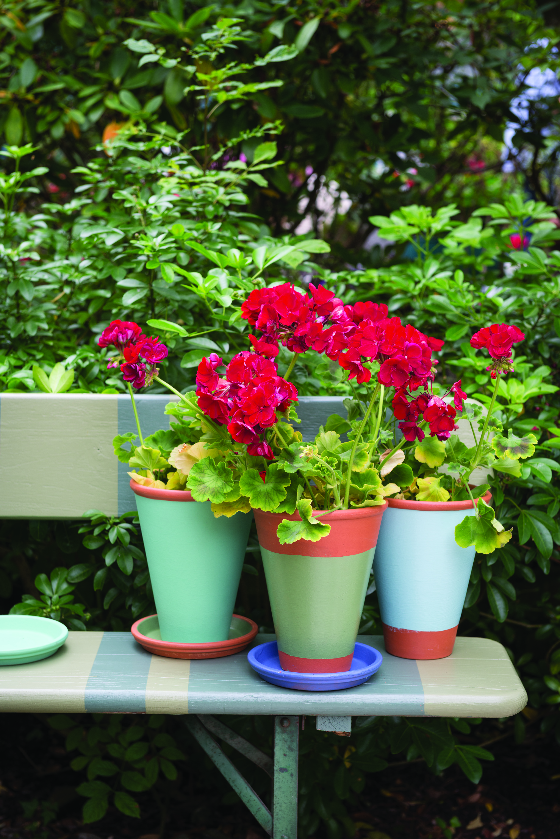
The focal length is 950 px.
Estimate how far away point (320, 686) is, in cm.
104.5
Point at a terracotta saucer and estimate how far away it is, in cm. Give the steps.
Location: (194, 650)
Opposite edges: (135, 638), (251, 640)
Size in the image = √((251 - 135)² + (640 - 638)²) = 116 px
True size ≈ 14.1 cm
Distance = focal length × true size / size in the image = 950 × 14.1 / 116 = 115.5 cm
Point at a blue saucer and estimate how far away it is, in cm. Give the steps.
Location: (315, 680)
Opposite edges: (251, 666), (377, 669)
Size in the image = √((377 - 251)² + (669 - 666)²) = 126 px
True size ≈ 14.0 cm
Distance = focal length × true size / size in the image = 950 × 14.0 / 126 = 105.6 cm
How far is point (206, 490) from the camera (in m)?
1.032
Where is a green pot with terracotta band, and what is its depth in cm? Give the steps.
Location: (319, 587)
Opposite edges: (305, 671), (331, 513)
Size in the image = √((331 - 305)² + (671 - 513)²) = 160 px
True size ≈ 17.6 cm
Distance = focal length × true size / size in the image = 950 × 17.6 / 160 = 104.5 cm
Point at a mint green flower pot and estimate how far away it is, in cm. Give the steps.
Location: (191, 563)
Opposite edges: (175, 491), (209, 642)
Size in the image = √((209 - 175)² + (642 - 491)²) = 155 px
True size ≈ 18.5 cm
Distance = focal length × true size / size in the image = 950 × 18.5 / 155 = 113.4 cm
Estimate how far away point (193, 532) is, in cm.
111.2
